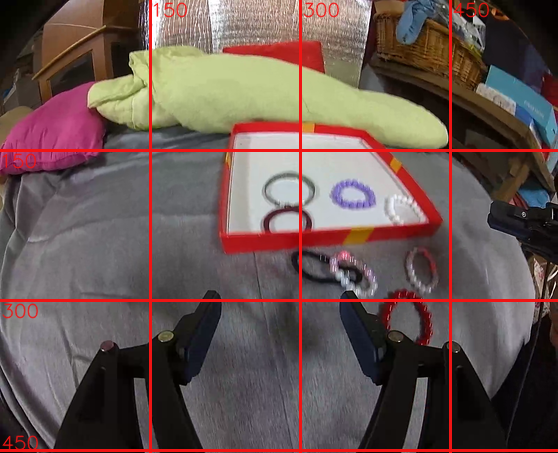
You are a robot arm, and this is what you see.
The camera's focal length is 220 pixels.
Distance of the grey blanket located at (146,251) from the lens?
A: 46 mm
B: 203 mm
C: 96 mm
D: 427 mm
B: 203 mm
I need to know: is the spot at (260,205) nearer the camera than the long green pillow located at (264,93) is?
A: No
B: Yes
B: Yes
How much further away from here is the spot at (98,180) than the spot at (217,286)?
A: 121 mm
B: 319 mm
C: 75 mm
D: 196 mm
A: 121 mm
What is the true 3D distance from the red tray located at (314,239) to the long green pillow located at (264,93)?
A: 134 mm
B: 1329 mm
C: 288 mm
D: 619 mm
C: 288 mm
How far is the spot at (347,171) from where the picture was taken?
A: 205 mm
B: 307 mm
B: 307 mm
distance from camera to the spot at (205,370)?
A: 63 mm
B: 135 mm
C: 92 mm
B: 135 mm
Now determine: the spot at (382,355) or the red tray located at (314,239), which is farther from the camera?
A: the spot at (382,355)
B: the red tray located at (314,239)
B: the red tray located at (314,239)
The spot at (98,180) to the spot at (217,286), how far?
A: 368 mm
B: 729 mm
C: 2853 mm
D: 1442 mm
A: 368 mm
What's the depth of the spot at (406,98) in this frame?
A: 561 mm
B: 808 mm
B: 808 mm
